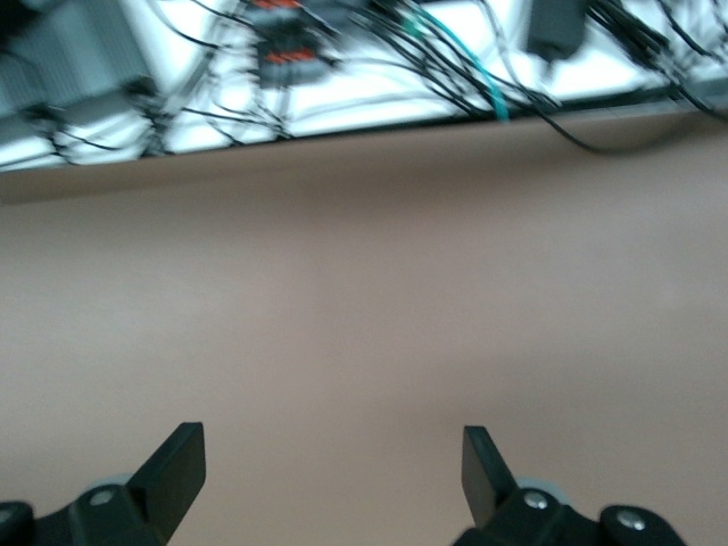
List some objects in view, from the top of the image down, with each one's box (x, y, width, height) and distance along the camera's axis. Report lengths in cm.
1. black power adapter: [527, 0, 65, 64]; 53.4 cm
2. black cable: [656, 0, 65, 60]; 55.0 cm
3. black cable: [479, 0, 202, 155]; 54.3 cm
4. teal cable: [415, 7, 95, 116]; 53.9 cm
5. black cable: [665, 73, 63, 50]; 55.3 cm

